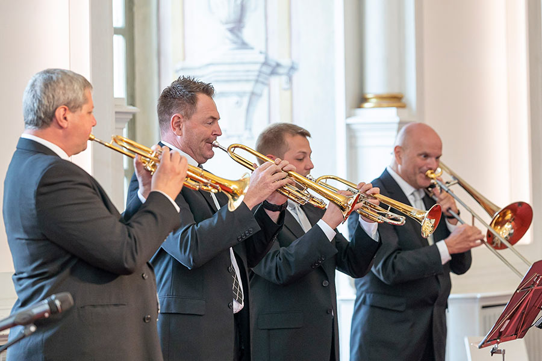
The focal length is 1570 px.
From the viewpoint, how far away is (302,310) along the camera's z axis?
761cm

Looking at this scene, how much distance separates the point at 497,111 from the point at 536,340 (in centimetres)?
231

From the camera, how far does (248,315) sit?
6656 millimetres

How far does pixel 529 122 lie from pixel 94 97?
23.0 feet

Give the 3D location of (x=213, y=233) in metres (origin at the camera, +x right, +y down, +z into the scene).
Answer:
(-0.23, 0.21, 6.15)

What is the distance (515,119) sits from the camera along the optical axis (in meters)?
14.8

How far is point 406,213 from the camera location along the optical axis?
27.0 feet

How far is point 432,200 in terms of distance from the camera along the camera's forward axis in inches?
379

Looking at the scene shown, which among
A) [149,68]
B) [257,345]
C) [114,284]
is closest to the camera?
[114,284]

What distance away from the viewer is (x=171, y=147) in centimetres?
687

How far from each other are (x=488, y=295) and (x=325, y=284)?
16.2 ft

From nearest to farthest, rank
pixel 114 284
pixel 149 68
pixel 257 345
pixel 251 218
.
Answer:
pixel 114 284 → pixel 251 218 → pixel 257 345 → pixel 149 68

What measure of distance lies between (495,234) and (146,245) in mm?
4858

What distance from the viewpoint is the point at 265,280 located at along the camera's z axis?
306 inches

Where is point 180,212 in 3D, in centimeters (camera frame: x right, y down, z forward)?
(-38, 13, 656)

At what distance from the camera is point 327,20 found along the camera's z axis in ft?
42.2

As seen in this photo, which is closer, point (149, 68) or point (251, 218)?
point (251, 218)

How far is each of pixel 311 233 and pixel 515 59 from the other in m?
7.60

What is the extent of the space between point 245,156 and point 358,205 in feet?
18.0

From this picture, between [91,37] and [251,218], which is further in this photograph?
[91,37]

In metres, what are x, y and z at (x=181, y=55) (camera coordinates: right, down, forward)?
(-0.72, -1.01, 12.55)

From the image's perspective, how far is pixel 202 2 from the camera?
12.6 metres

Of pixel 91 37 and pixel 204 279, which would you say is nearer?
pixel 204 279
